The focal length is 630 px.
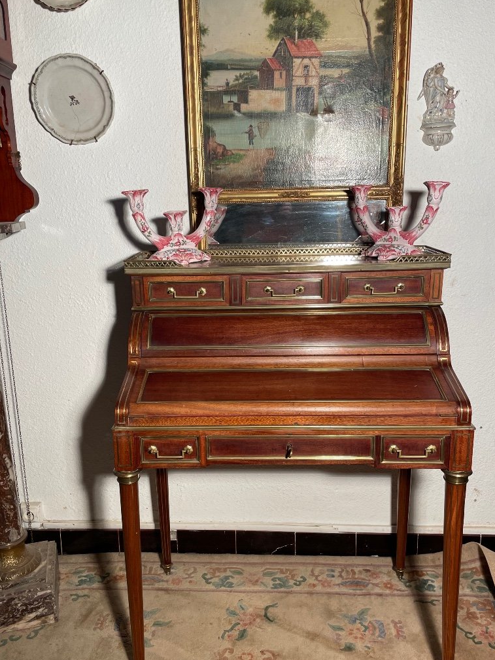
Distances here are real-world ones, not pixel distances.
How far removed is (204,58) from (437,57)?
924 millimetres

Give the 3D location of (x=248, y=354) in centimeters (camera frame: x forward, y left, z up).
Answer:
(231, 0, -9)

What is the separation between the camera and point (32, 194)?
2.65 meters

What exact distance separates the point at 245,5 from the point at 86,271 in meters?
1.27

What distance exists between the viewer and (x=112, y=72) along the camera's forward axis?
8.56 feet

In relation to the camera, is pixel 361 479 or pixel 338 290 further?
pixel 361 479

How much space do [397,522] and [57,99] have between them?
7.79ft

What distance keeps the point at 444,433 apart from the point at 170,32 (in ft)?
6.18

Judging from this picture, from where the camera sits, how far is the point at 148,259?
2.37 metres

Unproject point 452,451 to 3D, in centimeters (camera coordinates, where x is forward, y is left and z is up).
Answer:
(202, -66, -39)

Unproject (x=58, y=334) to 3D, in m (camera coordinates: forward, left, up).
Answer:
(2.84, 0.86, -0.02)

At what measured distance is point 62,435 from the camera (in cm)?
294

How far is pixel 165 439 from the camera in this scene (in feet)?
6.76

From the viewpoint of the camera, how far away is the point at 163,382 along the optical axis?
2.18 meters

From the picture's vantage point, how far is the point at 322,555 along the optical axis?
9.83ft

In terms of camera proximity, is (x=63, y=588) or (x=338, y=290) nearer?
(x=338, y=290)

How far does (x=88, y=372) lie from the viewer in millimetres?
2878

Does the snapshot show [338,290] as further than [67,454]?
No

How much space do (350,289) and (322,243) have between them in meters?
0.36

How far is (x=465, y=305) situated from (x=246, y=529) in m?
1.45

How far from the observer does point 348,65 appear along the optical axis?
2.57 metres
